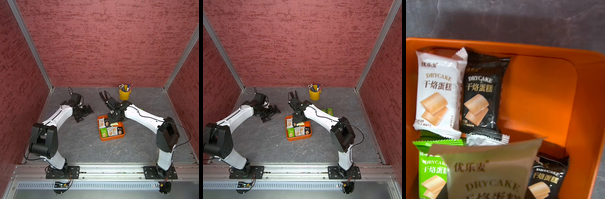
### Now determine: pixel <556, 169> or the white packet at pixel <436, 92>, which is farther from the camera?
Pixel <556, 169>

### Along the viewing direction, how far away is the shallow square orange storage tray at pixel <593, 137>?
About 14.3 cm

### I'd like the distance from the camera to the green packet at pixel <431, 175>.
About 15.5 cm

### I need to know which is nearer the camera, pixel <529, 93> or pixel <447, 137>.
Pixel <447, 137>

